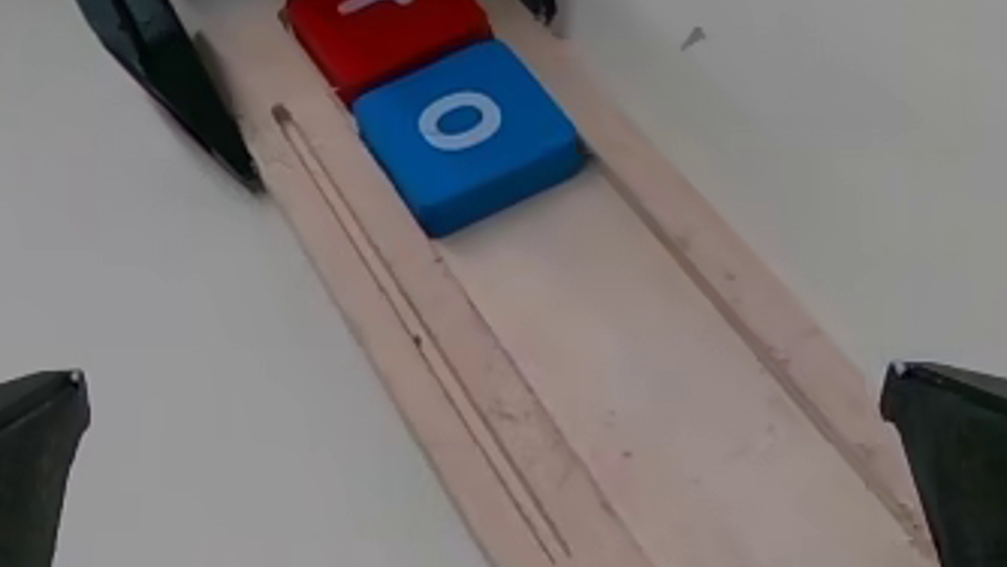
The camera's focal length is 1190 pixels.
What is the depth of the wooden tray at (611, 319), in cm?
22.0
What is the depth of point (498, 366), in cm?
21.9
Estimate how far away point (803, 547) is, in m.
0.190
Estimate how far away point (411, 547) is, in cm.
20.9
